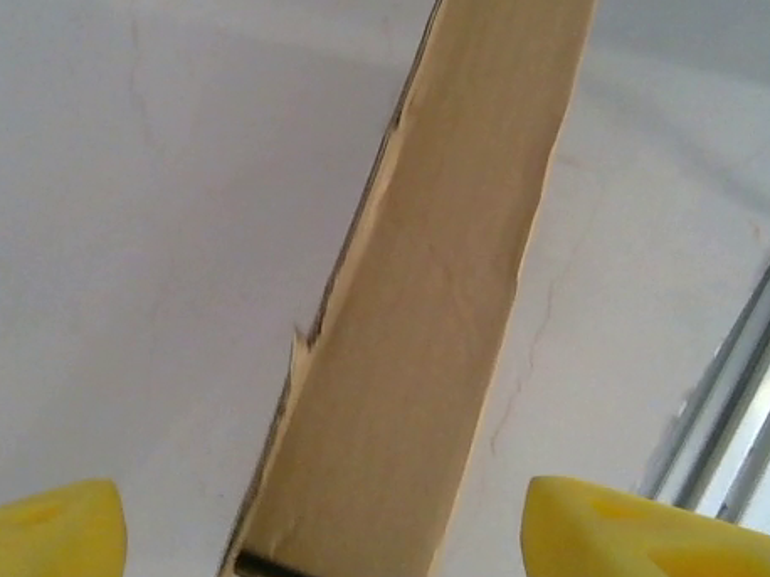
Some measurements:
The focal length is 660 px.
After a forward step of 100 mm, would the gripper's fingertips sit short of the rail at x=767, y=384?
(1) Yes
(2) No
1
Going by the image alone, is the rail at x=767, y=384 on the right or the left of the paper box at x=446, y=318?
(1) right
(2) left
1
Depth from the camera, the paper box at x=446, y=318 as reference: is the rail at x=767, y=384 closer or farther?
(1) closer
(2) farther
2
